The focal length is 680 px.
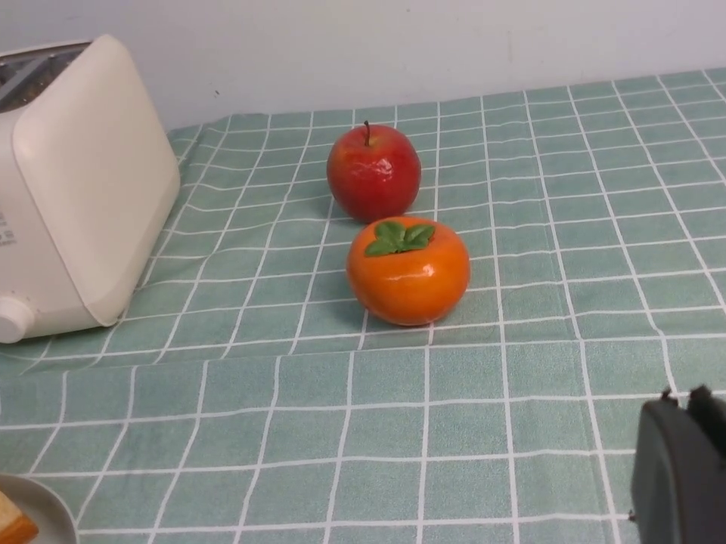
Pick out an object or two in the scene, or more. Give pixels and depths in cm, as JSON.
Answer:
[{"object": "plate", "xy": [46, 509], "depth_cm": 39.5}, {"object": "bread machine", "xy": [43, 190], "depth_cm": 45.7}]

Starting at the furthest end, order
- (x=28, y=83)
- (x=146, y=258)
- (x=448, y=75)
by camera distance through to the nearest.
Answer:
1. (x=448, y=75)
2. (x=146, y=258)
3. (x=28, y=83)

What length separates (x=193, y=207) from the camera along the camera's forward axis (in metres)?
0.70

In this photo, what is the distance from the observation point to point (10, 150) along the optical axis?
0.44 meters

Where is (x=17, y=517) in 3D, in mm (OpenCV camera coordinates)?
(-173, 124, 357)

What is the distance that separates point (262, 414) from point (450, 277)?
149mm

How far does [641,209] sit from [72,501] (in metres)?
0.45

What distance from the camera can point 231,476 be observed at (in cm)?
40.5

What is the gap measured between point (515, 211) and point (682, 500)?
0.51m

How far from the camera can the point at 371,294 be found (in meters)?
0.46

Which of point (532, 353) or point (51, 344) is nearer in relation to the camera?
point (532, 353)

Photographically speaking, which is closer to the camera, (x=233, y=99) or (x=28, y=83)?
(x=28, y=83)

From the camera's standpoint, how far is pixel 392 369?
1.424 feet

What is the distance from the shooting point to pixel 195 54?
0.81 metres

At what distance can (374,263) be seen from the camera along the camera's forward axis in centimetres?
45.5

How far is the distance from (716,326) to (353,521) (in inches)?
10.05

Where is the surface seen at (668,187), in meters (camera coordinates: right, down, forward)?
(0.255, -0.071, 0.560)

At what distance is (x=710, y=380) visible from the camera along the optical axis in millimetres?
386
